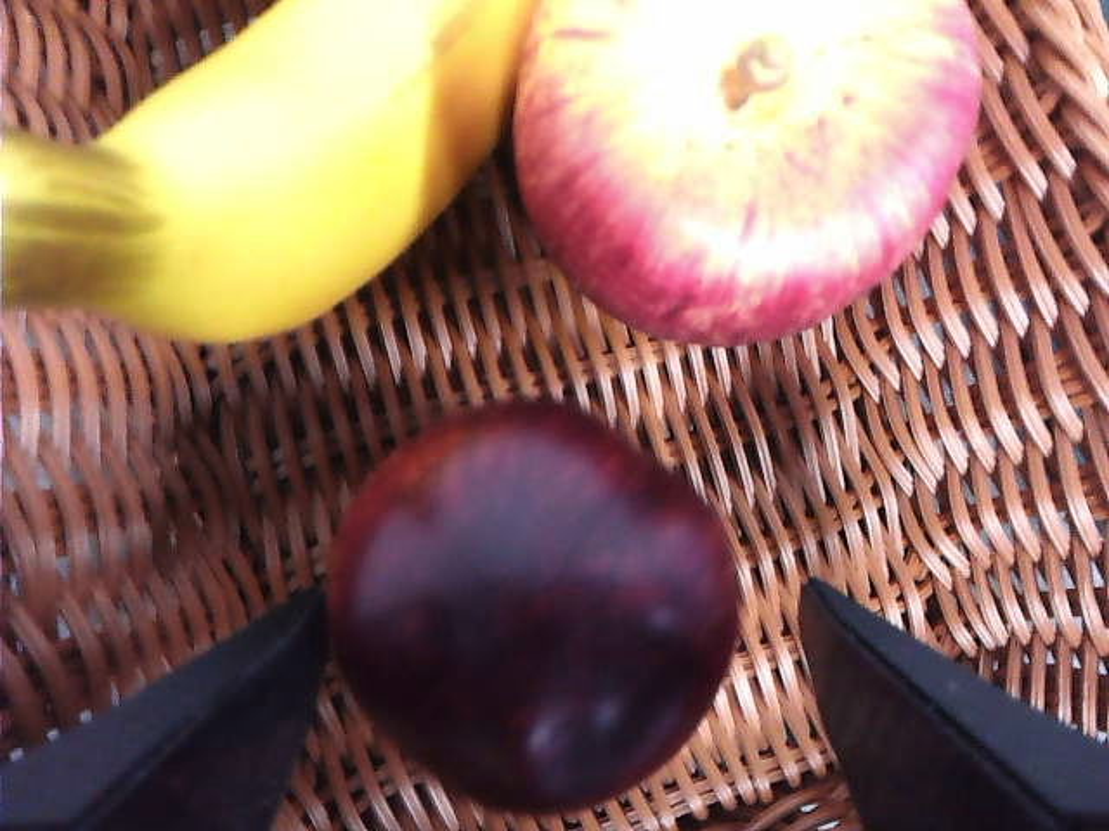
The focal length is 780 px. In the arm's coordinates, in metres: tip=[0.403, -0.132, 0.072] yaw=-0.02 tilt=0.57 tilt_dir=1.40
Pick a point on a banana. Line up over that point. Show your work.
Banana: pixel (267, 180)
Going straight down, the gripper lands at: (573, 605)
Offset right in the image: about -0.042 m
Offset up in the image: about 0.055 m
Image right, in the arm's axes = (cos(yaw), sin(yaw)) = (cos(-0.02), sin(-0.02)) = (1.000, -0.020)
Image up, in the arm's axes = (-sin(yaw), cos(yaw)) = (0.020, 1.000)
Move = offset right * image right + offset up * image up = -0.042 * (1.000, -0.020) + 0.055 * (0.020, 1.000) = (-0.041, 0.056) m
Goal = tip + move = (0.403, -0.132) + (-0.041, 0.056) = (0.362, -0.076) m
Length of the move = sqrt((-0.041)^2 + 0.056^2) = 0.069 m
Already lined up (within 0.02 m)? 0.069 >= 0.02, so no
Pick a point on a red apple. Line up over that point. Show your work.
Red apple: pixel (733, 163)
Going straight down, the gripper lands at: (573, 605)
Offset right in the image: about 0.020 m
Offset up in the image: about 0.058 m
Image right, in the arm's axes = (cos(yaw), sin(yaw)) = (cos(-0.02), sin(-0.02)) = (1.000, -0.020)
Image up, in the arm's axes = (-sin(yaw), cos(yaw)) = (0.020, 1.000)
Move = offset right * image right + offset up * image up = 0.020 * (1.000, -0.020) + 0.058 * (0.020, 1.000) = (0.021, 0.058) m
Goal = tip + move = (0.403, -0.132) + (0.021, 0.058) = (0.424, -0.074) m
Length of the move = sqrt(0.021^2 + 0.058^2) = 0.062 m
Already lined up (within 0.02 m)? 0.062 >= 0.02, so no
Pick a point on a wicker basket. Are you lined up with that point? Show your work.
Wicker basket: pixel (907, 450)
Going straight down, the gripper lands at: (573, 605)
Offset right in the image: about 0.073 m
Offset up in the image: about 0.029 m
Image right, in the arm's axes = (cos(yaw), sin(yaw)) = (cos(-0.02), sin(-0.02)) = (1.000, -0.020)
Image up, in the arm's axes = (-sin(yaw), cos(yaw)) = (0.020, 1.000)
Move = offset right * image right + offset up * image up = 0.073 * (1.000, -0.020) + 0.029 * (0.020, 1.000) = (0.074, 0.028) m
Goal = tip + move = (0.403, -0.132) + (0.074, 0.028) = (0.477, -0.104) m
Length of the move = sqrt(0.074^2 + 0.028^2) = 0.079 m
Lined up (within 0.02 m)? 0.079 >= 0.02, so no
